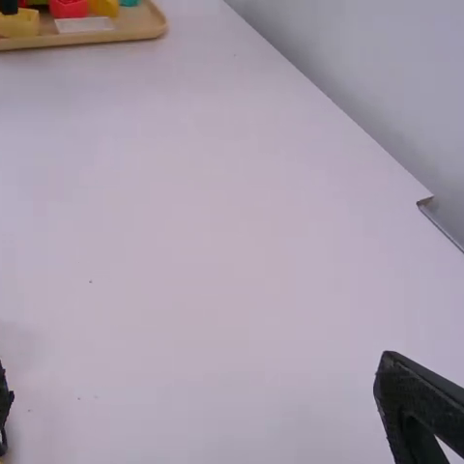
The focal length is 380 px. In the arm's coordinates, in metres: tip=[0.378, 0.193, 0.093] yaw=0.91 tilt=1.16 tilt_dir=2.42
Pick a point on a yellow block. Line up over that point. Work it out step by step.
Yellow block: pixel (20, 24)
Going straight down, the gripper lands: below the image
Offset right in the image ~ -0.172 m
Offset up in the image ~ 0.402 m
Image right, in the arm's axes = (cos(yaw), sin(yaw)) = (cos(0.91), sin(0.91)) = (0.614, 0.790)
Image up, in the arm's axes = (-sin(yaw), cos(yaw)) = (-0.790, 0.614)
Move = offset right * image right + offset up * image up = -0.172 * (0.614, 0.790) + 0.402 * (-0.790, 0.614) = (-0.423, 0.111) m
Target = tip + move = (0.378, 0.193) + (-0.423, 0.111) = (-0.045, 0.304) m
Length of the move = sqrt((-0.423)**2 + 0.111**2) = 0.437 m
Already lined up (within 0.02 m)? 0.437 >= 0.02, so no
